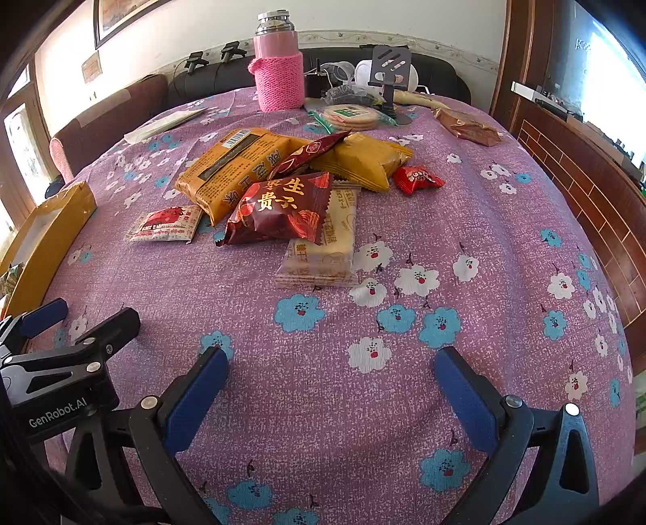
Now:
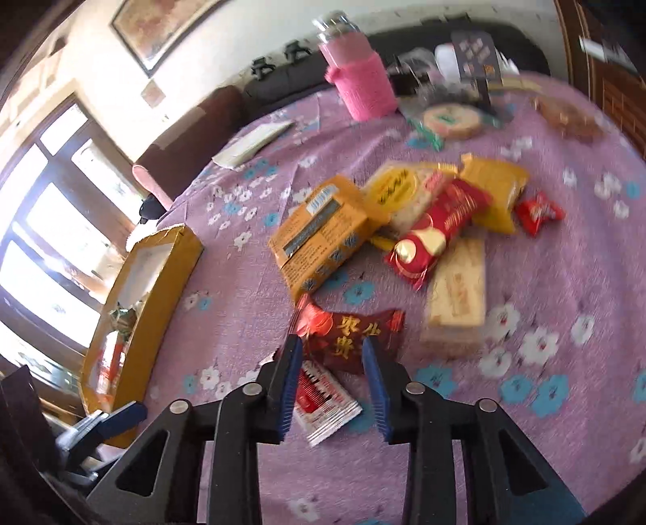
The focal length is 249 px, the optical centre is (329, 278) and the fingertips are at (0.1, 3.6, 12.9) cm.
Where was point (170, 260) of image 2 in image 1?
[65, 211]
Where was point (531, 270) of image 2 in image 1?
[406, 218]
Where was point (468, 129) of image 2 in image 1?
[362, 122]
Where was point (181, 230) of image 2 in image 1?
[81, 185]
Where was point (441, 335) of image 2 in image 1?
[305, 263]
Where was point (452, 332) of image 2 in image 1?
[317, 261]
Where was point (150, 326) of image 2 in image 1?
[33, 277]
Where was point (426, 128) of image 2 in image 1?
[323, 118]
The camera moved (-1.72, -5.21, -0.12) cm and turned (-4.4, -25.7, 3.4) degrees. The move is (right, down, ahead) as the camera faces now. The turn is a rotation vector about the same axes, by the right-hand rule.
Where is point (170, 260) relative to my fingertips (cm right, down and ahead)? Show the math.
Same point in image 1: (65, 211)
Lens distortion: too large to triangulate
Depth by eye ≈ 25.6 cm
Right of the camera ≈ -19.2 cm
Down from the camera ≈ -2.1 cm
From the fingertips = (right, down, depth) - fingertips = (-19.2, -2.1, 25.6) - (0.1, 3.6, 12.9) = (-19.3, -5.7, 12.7) cm
Between the fingers? no
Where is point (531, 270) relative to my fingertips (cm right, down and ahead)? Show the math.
Same point in image 1: (406, 218)
Lens distortion: large, but it mostly cancels out here
Corrected for the turn = (406, 218) rotated by (4.4, 25.7, -3.4) degrees = (559, 165)
Shift in y = 165 - 270 = -105 px
Pixels from centre = 165 - 278 = -113 px
Depth = (focal length * move down - pixels from centre * move ahead) / shift = (249 * (-5.21) - (-113) * (-0.12)) / (-105) = (-1297.29 - 13.56) / (-105) = -1310.85 / (-105) = 12.5 cm
Right of the camera ≈ 13.4 cm
Down from the camera ≈ -0.5 cm
From the fingertips = (right, down, depth) - fingertips = (13.4, -0.5, 12.5) - (0.1, 3.6, 12.9) = (13.3, -4.1, -0.4) cm
Between the fingers? no
